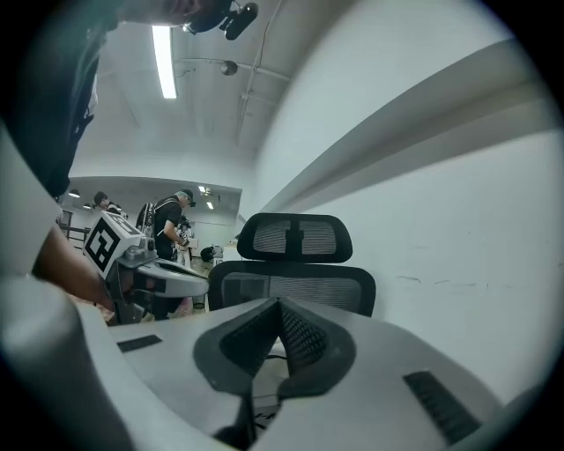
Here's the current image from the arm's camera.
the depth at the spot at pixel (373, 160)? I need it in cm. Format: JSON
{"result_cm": 46.8}
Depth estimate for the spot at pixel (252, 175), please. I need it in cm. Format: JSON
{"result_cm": 270.0}
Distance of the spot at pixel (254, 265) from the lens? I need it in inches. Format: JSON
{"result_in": 16.2}
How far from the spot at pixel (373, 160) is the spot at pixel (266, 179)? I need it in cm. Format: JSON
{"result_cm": 126.3}
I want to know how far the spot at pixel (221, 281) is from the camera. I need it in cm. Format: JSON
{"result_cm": 38.6}
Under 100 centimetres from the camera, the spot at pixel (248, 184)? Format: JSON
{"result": false}
